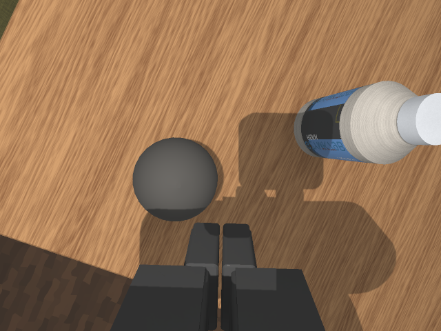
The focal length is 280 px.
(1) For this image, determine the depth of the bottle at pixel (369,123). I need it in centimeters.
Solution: Approx. 18.4 centimeters.
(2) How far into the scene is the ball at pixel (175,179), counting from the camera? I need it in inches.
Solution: Approx. 7.5 inches.
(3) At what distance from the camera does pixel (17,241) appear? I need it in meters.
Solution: Approx. 1.066 meters.
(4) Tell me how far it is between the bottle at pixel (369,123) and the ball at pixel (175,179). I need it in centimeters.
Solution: Approx. 13.4 centimeters.
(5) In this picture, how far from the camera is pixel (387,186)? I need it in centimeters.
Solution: Approx. 30.3 centimeters.
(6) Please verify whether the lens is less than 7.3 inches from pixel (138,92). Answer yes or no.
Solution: No.
